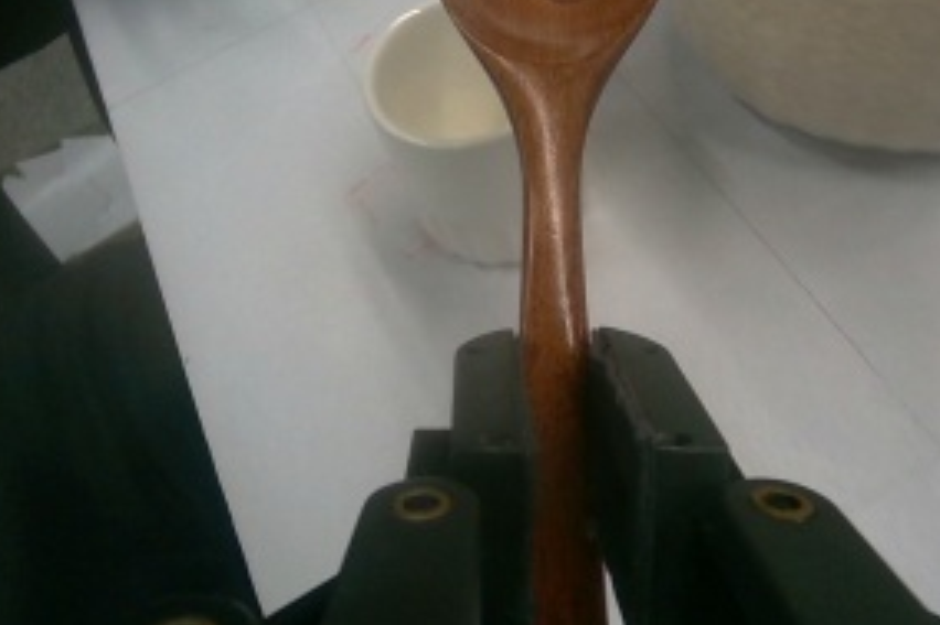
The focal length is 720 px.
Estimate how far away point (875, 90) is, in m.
0.20
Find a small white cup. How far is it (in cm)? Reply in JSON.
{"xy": [431, 97], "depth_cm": 23.9}
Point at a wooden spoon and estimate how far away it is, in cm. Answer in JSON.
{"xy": [547, 11], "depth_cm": 11.2}
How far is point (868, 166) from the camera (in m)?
0.25
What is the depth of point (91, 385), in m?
0.36
